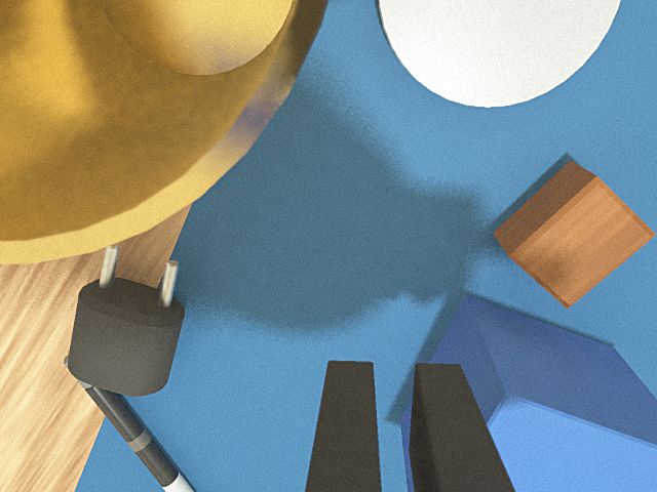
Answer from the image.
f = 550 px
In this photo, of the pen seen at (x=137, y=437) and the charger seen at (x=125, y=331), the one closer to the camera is the charger.
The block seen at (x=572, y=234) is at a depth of 148 mm.
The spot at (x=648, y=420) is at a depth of 143 mm.
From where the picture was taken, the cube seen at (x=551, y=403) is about 133 mm away.
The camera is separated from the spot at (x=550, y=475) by 137 mm.
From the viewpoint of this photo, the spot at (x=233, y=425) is 205 mm away.
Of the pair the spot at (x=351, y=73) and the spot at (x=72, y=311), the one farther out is the spot at (x=72, y=311).
